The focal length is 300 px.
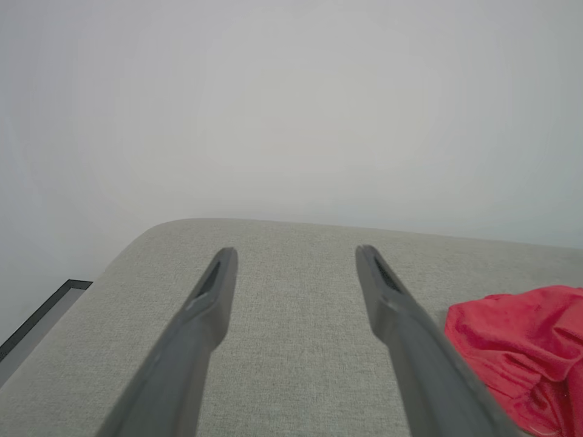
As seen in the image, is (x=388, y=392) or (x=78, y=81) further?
(x=78, y=81)

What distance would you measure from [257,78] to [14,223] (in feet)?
2.004

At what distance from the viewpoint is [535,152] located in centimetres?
54.8

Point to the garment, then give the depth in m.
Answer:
(566, 340), 0.211 m

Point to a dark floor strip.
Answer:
(22, 330)

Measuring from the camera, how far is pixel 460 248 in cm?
38.5

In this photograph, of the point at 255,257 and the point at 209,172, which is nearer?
the point at 255,257

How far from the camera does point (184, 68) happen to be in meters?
0.501

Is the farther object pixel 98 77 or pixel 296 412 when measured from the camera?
pixel 98 77

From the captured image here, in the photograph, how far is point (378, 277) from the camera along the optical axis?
0.082m

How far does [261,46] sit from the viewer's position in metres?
0.477

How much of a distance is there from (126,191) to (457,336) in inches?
25.14

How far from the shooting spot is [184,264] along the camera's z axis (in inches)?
14.57

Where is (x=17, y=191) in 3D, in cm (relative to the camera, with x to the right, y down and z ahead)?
(-58.5, -5.8, 62.5)

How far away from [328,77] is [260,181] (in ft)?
0.764

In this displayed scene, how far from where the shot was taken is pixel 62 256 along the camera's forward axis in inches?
28.78

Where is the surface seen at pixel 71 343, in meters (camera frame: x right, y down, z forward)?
(-0.204, 0.117, 0.276)

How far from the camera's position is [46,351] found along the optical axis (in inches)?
10.58

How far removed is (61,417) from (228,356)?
12.8 cm
